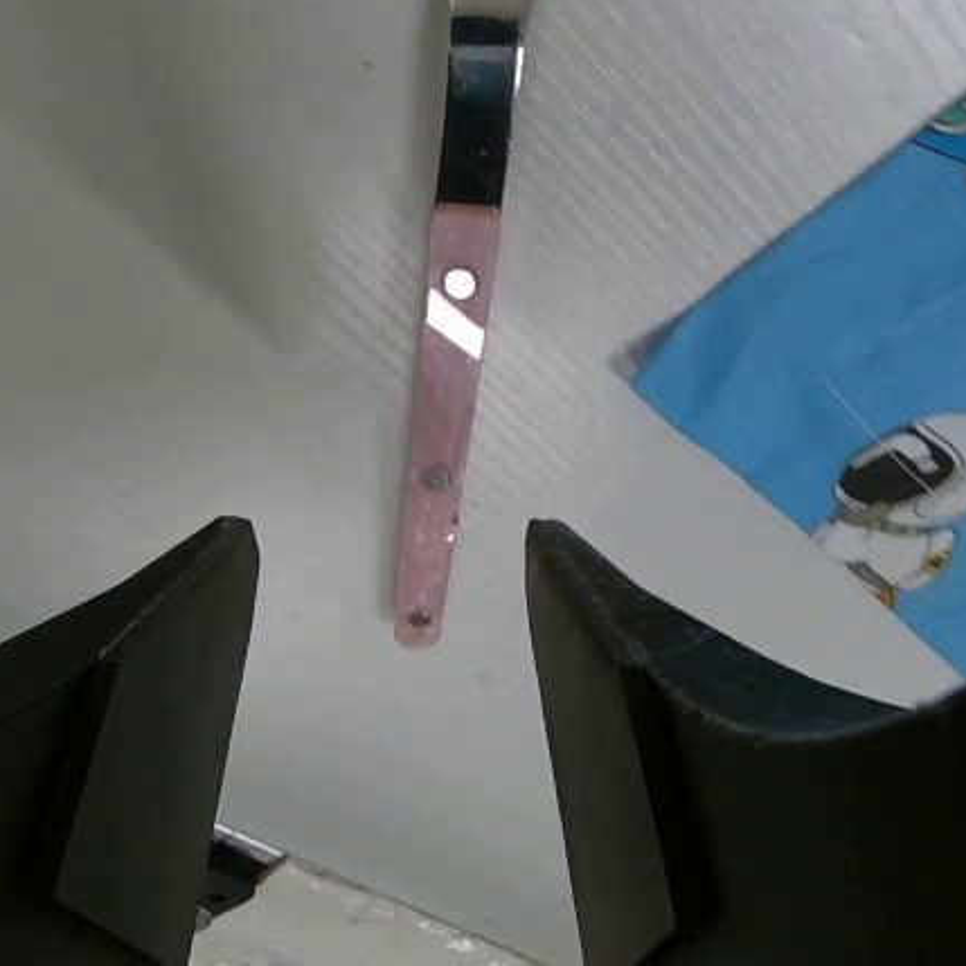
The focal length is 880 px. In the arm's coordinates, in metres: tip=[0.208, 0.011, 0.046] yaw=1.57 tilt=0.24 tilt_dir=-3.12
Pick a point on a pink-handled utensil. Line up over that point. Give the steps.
Pink-handled utensil: pixel (446, 404)
Spot straight below the gripper: (390, 408)
Gap right in the picture ~ 0.011 m
Gap up in the picture ~ 0.004 m
Picture right, in the arm's axes = (cos(yaw), sin(yaw)) = (cos(1.57), sin(1.57)) = (0.001, 1.000)
Picture up, in the arm's axes = (-sin(yaw), cos(yaw)) = (-1.000, 0.001)
Move = gap right * picture right + gap up * picture up = 0.011 * (0.001, 1.000) + 0.004 * (-1.000, 0.001) = (-0.004, 0.011) m
New position = tip + move = (0.208, 0.011) + (-0.004, 0.011) = (0.204, 0.022) m
Length of the move = sqrt((-0.004)**2 + 0.011**2) = 0.012 m
Already lined up (within 0.02 m)? 0.012 < 0.02, so yes
